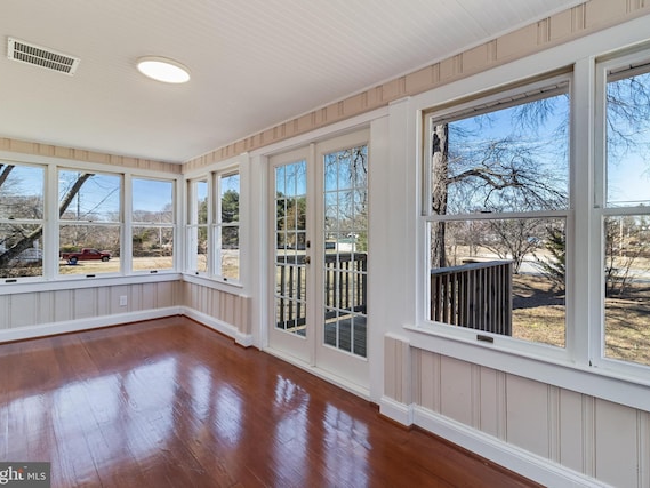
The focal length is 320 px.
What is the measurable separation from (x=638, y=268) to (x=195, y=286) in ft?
16.2

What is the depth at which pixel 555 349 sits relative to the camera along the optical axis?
168 cm

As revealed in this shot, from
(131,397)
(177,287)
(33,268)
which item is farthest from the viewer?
(177,287)

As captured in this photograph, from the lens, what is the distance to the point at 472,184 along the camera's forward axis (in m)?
2.07

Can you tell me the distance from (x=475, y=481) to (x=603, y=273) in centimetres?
128

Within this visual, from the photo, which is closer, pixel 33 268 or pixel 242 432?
pixel 242 432

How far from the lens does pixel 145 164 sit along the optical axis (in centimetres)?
491

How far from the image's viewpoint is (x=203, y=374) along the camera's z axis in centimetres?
307

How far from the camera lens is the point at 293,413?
7.81ft

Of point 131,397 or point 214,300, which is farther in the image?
point 214,300

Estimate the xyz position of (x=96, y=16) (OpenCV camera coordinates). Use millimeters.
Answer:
(-1190, -1187, 1716)

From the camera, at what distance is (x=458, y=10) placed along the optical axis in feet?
5.30

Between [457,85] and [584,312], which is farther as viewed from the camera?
[457,85]

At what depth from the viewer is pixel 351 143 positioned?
2.73 meters

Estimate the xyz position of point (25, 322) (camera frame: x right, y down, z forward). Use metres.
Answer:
(-3.69, 0.98, 4.09)

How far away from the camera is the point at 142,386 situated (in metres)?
2.81

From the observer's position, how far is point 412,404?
2.22 meters

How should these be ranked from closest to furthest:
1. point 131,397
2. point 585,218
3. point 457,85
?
point 585,218
point 457,85
point 131,397

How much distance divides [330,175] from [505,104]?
1492 mm

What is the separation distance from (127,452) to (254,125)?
293 centimetres

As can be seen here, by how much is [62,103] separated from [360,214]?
277 centimetres

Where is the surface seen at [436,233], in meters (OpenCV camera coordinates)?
(0.79, -0.07, 2.21)

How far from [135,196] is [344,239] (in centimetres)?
372
